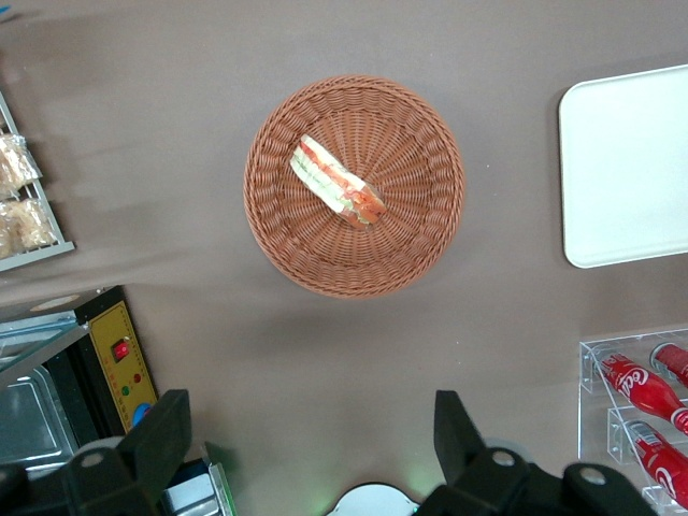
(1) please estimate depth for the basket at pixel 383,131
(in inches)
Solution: about 22.8 inches
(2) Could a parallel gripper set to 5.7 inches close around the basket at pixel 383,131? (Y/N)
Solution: N
